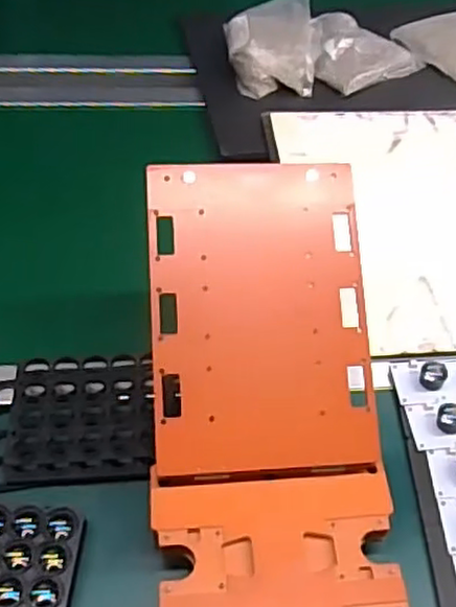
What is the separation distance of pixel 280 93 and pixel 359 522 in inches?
23.07

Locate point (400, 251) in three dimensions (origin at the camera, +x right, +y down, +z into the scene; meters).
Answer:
(0.176, -0.053, 0.712)

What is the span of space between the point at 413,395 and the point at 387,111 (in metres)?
0.426

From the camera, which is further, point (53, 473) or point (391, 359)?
point (391, 359)

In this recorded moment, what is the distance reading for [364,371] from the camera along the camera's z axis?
51.3cm

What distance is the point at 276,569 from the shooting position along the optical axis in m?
0.462

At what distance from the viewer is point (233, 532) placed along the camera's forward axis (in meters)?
0.478

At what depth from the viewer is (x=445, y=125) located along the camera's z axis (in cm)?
84.6

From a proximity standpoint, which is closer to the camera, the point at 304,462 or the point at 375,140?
the point at 304,462

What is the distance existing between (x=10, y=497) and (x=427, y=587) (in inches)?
11.95

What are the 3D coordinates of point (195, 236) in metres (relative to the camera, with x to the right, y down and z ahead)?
(-0.024, -0.050, 0.531)

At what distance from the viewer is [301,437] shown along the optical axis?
19.82 inches

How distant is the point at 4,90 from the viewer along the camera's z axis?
894 millimetres

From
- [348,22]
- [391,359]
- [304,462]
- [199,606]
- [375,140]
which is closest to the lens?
[199,606]

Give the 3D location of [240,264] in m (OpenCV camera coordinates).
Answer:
(0.009, -0.029, 0.529)

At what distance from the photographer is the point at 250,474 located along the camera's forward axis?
0.501m

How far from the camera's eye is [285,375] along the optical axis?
1.676 ft

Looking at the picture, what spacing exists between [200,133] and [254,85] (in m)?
0.096

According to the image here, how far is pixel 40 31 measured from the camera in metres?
1.333

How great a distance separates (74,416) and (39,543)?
0.109 meters

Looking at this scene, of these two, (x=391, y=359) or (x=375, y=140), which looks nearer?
(x=391, y=359)

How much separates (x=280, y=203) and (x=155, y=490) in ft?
0.764

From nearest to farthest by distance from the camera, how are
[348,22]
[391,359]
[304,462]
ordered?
1. [304,462]
2. [391,359]
3. [348,22]
